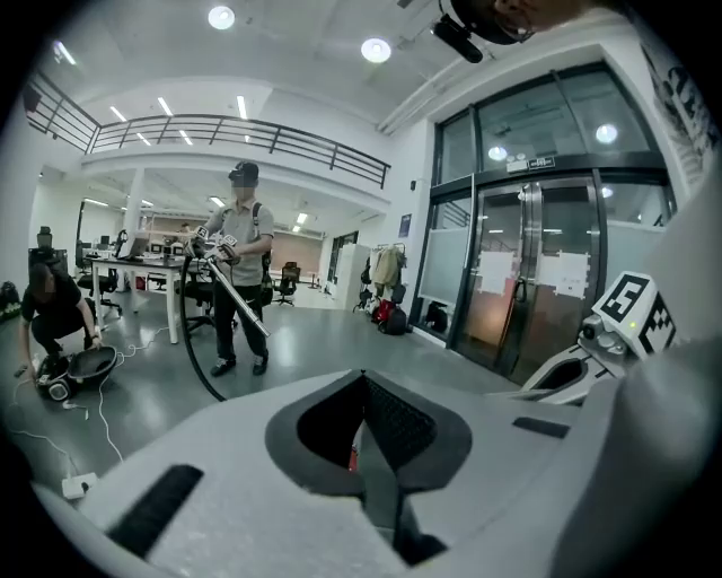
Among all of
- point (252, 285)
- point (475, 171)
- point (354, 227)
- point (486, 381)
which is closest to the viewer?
point (252, 285)

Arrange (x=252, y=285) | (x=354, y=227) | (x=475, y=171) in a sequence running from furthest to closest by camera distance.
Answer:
(x=354, y=227) → (x=475, y=171) → (x=252, y=285)

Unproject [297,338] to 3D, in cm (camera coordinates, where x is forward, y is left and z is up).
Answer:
(207.4, 82.1, -64.8)

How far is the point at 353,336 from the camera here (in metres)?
2.460

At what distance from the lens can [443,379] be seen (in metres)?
1.598

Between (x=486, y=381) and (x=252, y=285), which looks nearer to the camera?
(x=252, y=285)

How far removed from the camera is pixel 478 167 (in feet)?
6.893

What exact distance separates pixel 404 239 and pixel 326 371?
269.4 cm

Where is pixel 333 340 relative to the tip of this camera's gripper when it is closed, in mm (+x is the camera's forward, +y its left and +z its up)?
(2118, 380, -656)

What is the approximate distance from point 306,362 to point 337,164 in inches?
157.27

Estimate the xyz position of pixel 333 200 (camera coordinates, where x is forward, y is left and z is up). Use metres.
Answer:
(3.647, 0.635, 2.025)

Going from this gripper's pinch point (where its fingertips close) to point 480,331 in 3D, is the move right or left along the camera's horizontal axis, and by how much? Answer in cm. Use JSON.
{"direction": "right", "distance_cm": 163.9}

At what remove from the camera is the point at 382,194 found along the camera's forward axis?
3.639 m

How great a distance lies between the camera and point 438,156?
284.5cm

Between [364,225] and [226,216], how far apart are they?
435.3cm

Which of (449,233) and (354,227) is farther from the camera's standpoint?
(354,227)

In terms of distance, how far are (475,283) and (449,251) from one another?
74.5cm

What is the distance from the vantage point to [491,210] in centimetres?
196.9

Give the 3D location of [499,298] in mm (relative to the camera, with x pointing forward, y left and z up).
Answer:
(1848, -1789, -137)

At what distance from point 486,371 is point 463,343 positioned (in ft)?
1.819

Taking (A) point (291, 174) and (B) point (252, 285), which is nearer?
(B) point (252, 285)

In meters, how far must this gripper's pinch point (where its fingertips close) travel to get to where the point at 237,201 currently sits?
1.363

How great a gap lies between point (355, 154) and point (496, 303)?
420.9cm

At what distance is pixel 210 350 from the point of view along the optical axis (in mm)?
1292

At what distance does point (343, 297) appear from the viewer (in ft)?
14.320

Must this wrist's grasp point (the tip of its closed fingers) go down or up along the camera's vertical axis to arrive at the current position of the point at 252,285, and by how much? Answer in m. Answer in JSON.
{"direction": "up", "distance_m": 0.075}

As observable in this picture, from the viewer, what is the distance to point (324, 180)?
3096 mm
